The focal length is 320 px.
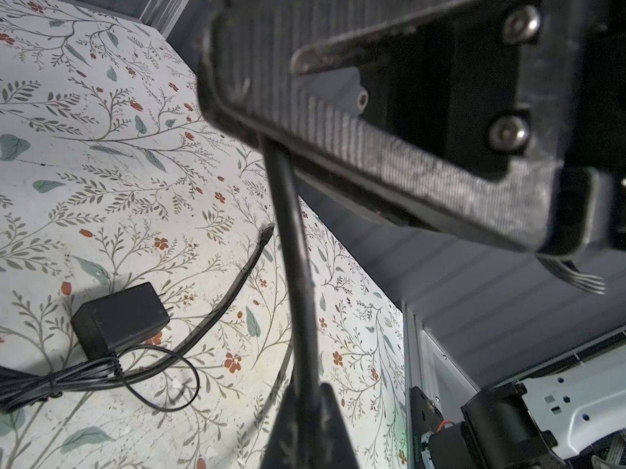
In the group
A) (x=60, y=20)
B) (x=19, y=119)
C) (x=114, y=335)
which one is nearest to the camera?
(x=114, y=335)

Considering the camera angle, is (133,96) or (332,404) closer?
(332,404)

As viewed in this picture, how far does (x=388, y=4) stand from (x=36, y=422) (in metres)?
0.247

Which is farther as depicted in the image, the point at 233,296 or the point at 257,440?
the point at 233,296

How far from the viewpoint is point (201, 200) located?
393mm

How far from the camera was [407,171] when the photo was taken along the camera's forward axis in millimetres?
67

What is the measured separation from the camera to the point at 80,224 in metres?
0.258

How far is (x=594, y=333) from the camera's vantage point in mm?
631

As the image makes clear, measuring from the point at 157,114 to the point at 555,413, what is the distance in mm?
569

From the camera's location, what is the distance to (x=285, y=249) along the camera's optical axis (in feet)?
0.232

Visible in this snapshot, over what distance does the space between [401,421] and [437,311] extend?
302 millimetres

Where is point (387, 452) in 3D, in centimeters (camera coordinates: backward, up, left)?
(-38.4, -23.7, -8.7)

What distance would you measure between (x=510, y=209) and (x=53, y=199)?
31.3cm

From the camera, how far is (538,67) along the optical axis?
68mm

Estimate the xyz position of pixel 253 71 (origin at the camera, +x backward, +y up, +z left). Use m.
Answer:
(-0.057, 0.028, 0.011)

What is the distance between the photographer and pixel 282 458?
0.068m

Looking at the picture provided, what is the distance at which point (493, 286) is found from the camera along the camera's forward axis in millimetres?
644

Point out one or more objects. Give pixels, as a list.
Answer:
- cable (295,257)
